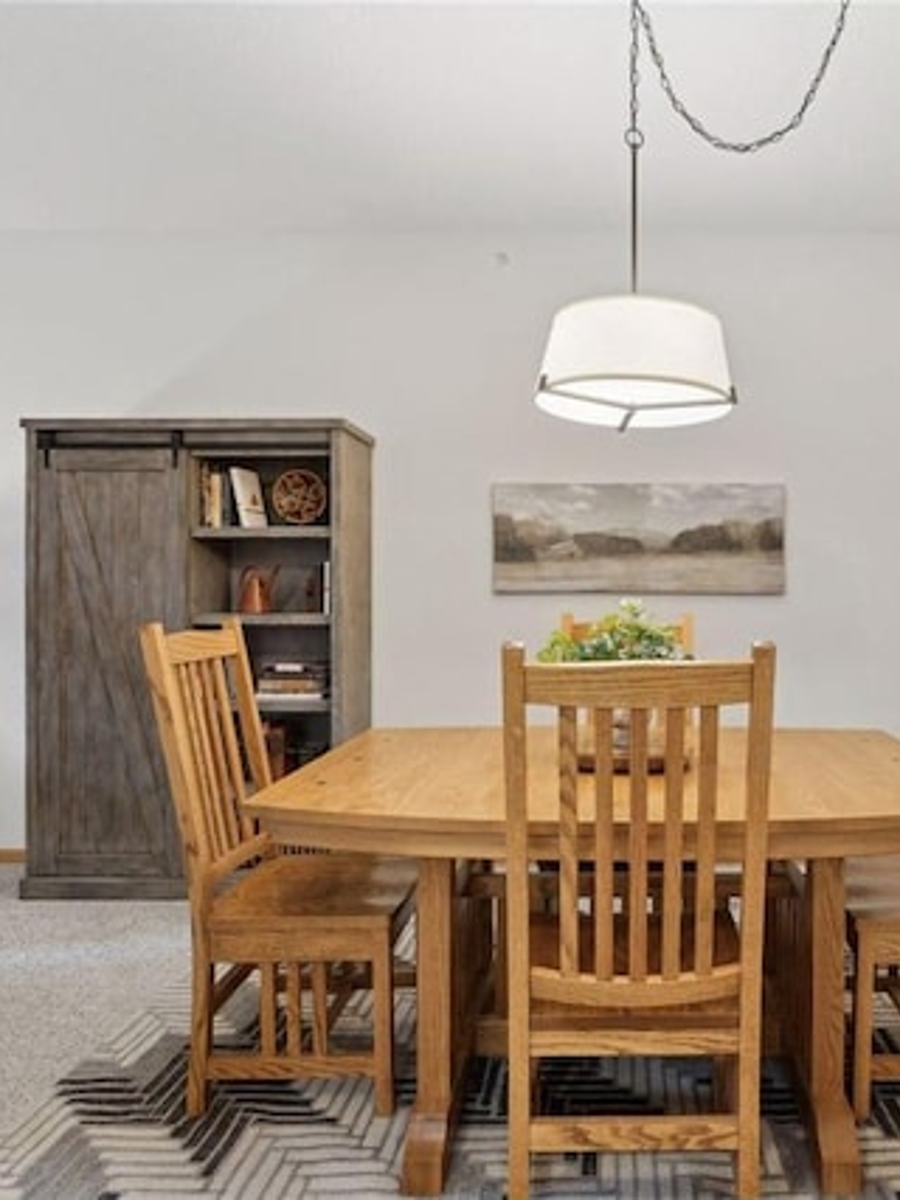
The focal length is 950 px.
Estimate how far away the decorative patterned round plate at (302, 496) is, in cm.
385.4
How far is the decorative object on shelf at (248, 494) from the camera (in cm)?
376.2
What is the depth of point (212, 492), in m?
3.730
